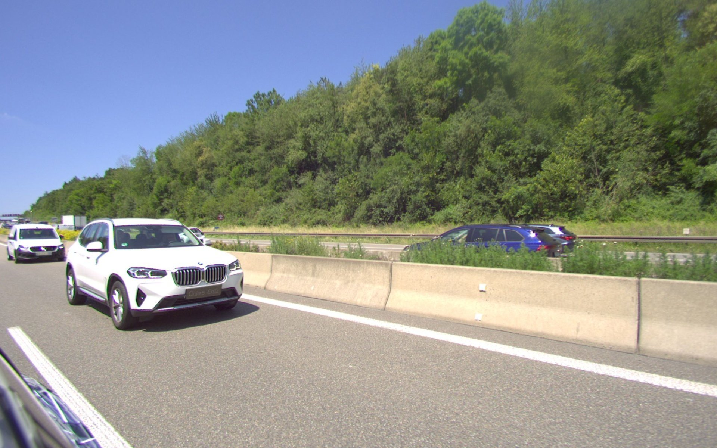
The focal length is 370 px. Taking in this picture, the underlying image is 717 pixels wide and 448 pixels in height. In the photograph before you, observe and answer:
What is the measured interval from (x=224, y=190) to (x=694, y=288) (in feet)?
264

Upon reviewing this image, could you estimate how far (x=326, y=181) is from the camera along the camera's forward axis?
5586 cm

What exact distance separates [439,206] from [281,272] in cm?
3245

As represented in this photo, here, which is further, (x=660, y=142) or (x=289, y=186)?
(x=289, y=186)

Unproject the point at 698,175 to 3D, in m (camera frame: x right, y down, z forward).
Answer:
(23.36, -3.12, 25.21)

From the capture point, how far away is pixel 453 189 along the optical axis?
39003mm

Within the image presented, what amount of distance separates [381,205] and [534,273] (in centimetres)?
3476

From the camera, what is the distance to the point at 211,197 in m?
72.8

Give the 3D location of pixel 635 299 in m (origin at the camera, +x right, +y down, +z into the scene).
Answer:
(3.26, 0.86, 4.31)

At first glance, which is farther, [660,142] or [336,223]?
[336,223]

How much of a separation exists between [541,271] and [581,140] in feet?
99.8

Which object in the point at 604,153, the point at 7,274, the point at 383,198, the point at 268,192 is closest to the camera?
the point at 7,274

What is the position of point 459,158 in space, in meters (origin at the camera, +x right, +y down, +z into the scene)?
(10.21, -6.02, 35.73)

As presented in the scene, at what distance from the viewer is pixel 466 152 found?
119 ft

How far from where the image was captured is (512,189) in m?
33.0

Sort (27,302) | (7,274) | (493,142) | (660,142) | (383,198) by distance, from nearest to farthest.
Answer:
(27,302) → (7,274) → (660,142) → (493,142) → (383,198)

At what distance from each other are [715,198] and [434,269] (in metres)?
28.0

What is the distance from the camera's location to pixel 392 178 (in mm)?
39393

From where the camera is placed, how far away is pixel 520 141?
33.8 metres

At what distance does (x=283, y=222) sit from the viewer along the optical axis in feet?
178

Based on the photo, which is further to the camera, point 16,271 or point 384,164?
point 384,164

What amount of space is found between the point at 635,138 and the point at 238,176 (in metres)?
59.1

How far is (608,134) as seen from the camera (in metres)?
29.4
